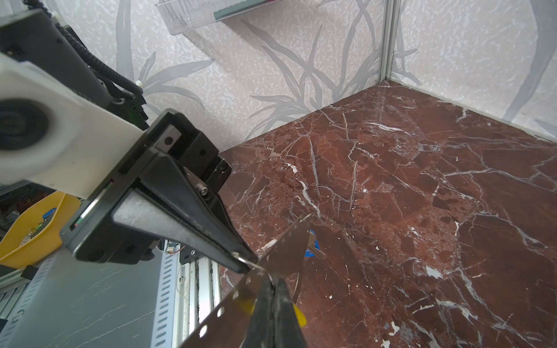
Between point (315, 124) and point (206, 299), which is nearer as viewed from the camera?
point (206, 299)

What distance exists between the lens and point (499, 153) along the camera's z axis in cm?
40.0

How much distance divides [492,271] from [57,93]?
47.3 centimetres

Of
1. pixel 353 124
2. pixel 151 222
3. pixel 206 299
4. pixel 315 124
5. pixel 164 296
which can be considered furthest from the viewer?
pixel 315 124

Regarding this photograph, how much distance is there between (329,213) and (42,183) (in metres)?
0.403

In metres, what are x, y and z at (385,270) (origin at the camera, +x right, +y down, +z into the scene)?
(0.185, 0.144, 0.317)

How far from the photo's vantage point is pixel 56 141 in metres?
0.077

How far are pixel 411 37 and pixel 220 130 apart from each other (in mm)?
683

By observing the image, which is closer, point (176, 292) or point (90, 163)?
point (90, 163)

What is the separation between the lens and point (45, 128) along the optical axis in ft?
0.237

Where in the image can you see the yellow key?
(299, 314)

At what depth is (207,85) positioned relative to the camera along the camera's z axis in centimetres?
62.5

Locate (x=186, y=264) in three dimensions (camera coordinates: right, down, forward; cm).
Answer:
(-18.2, 17.8, 42.2)

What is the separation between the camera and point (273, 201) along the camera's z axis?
0.477 m

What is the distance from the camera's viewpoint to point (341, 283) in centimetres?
32.2

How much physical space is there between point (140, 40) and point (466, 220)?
0.815 m

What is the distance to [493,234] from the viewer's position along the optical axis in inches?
12.21

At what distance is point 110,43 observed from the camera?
0.509 metres
